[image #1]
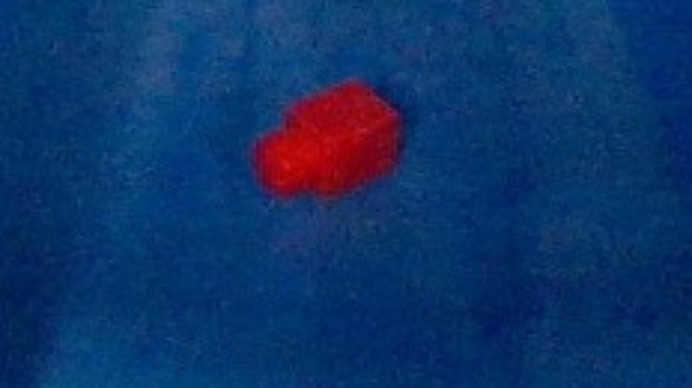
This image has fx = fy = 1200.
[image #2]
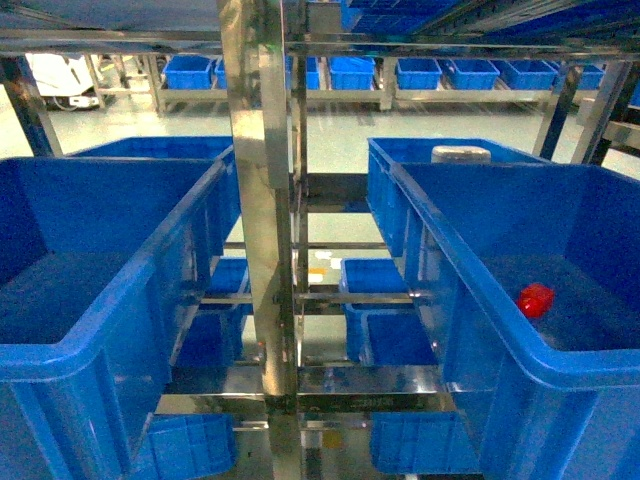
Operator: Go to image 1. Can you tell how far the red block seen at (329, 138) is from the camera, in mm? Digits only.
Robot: 493
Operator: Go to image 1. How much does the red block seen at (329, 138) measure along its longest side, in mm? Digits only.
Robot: 67
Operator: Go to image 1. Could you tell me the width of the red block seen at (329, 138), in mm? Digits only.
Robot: 44
